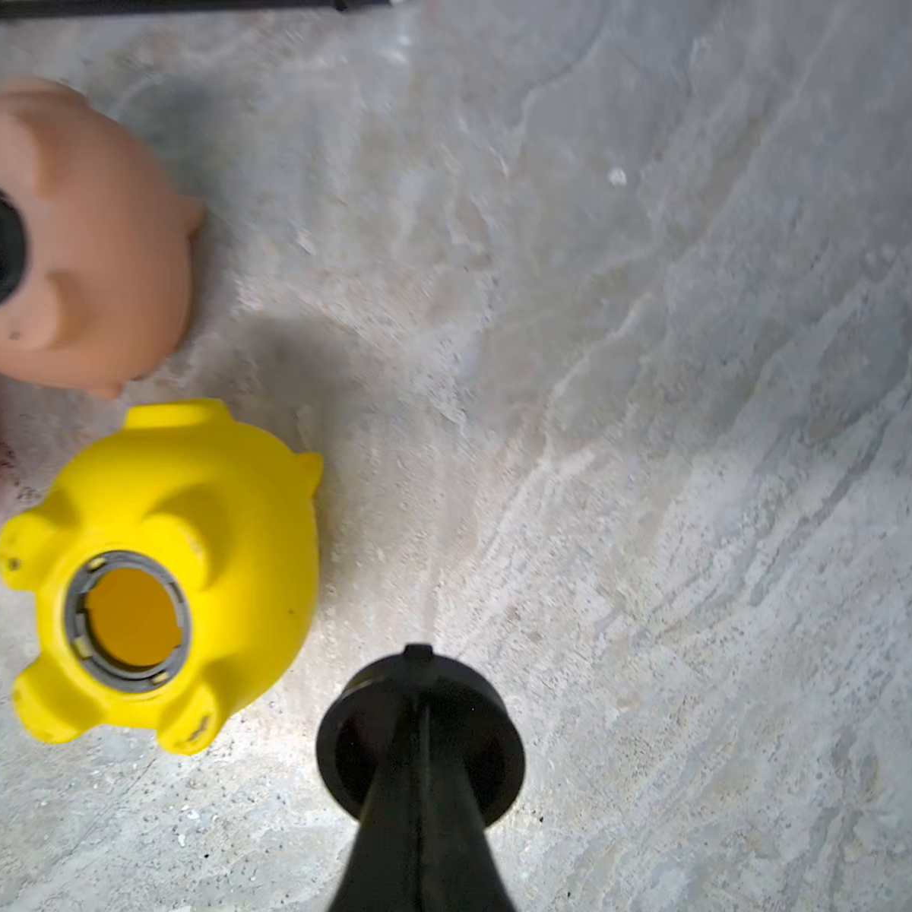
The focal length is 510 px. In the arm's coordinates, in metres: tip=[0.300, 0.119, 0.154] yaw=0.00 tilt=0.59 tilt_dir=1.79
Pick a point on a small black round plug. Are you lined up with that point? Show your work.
Small black round plug: pixel (346, 752)
Where the gripper would land: (457, 602)
Error right in the image ≈ -0.012 m
Error up in the image ≈ -0.001 m
Image right, in the arm's axes = (cos(yaw), sin(yaw)) = (cos(0.00), sin(0.00)) = (1.000, 0.000)
Image up, in the arm's axes = (-sin(yaw), cos(yaw)) = (0.000, 1.000)
Move = error right × image right + error up × image up = -0.012 × (1.000, 0.000) + (-0.001) × (0.000, 1.000) = (-0.012, -0.001) m
New position = tip + move = (0.300, 0.119) + (-0.012, -0.001) = (0.288, 0.118) m
Length of the move = √((-0.012)² + (-0.001)²) = 0.012 m
Lined up (within 0.02 m)? 0.012 < 0.02, so yes
